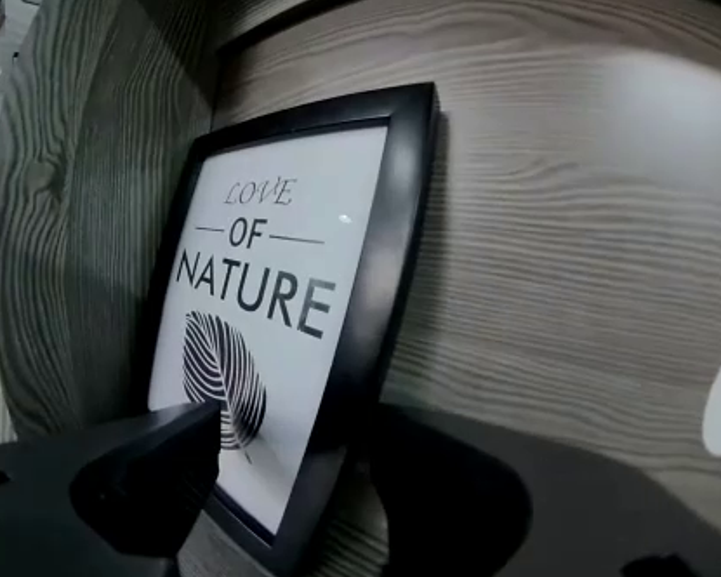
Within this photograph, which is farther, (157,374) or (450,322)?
(157,374)

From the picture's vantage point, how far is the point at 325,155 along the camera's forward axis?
9.7 cm

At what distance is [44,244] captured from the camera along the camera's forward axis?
0.070 m

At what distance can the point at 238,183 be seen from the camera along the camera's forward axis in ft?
0.386

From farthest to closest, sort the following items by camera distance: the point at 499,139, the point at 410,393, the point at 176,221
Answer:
1. the point at 176,221
2. the point at 410,393
3. the point at 499,139

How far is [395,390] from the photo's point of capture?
0.375 ft

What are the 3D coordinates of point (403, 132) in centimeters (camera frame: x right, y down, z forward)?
(2.0, -6.3, 10.1)

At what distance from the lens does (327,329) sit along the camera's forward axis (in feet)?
0.317

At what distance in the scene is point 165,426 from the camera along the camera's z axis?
0.051 m

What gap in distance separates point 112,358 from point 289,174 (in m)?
0.155

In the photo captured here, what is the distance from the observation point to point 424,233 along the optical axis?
0.105 meters

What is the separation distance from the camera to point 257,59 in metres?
0.128

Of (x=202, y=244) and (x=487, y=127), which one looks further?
(x=202, y=244)

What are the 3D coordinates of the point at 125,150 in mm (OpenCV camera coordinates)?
(-130, -82, 100)

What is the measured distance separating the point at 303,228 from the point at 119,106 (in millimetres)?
137

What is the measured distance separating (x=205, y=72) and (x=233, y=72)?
21mm

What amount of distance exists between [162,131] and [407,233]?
0.526ft

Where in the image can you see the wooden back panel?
(563, 225)
